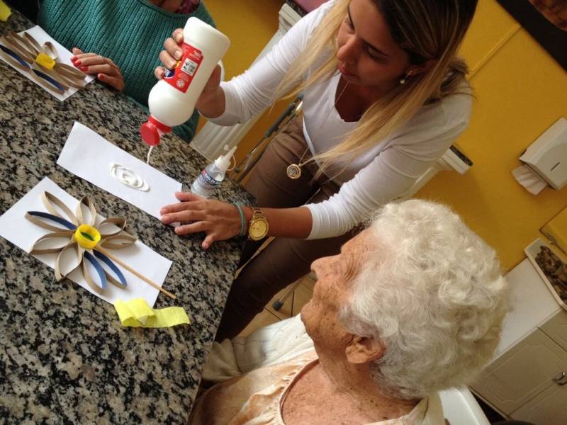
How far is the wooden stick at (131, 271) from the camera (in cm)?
77.0
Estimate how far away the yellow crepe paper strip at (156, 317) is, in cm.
71.9
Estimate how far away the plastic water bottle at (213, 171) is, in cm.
100.9
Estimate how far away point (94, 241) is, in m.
0.726
